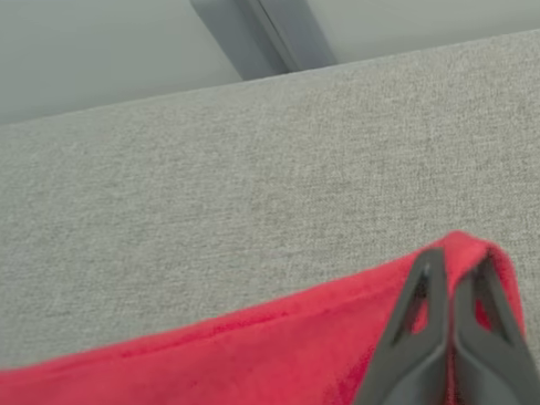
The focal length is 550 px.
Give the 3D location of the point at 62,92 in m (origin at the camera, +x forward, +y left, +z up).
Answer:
(0.733, 0.234, 0.129)

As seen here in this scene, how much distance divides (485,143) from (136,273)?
13.8 centimetres

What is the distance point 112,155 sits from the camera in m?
0.274

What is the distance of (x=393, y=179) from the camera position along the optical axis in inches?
7.84

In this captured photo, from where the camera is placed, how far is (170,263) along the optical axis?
219mm

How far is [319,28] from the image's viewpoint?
56.6 cm

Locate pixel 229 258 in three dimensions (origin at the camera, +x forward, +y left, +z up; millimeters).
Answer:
(209, 13, -20)

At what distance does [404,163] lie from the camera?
0.203 metres

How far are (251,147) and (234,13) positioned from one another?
1.218ft

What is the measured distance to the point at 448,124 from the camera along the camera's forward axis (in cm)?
20.6

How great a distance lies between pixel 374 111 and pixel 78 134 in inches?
5.79

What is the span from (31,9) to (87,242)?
1.515 ft

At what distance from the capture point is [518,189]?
174 millimetres

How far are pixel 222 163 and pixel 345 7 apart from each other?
35.3 centimetres

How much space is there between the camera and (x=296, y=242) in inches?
7.89

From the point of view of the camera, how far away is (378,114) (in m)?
0.224

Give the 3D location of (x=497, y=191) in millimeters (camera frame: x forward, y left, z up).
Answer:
(177, -77, 4)

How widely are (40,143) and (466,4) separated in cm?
38.8
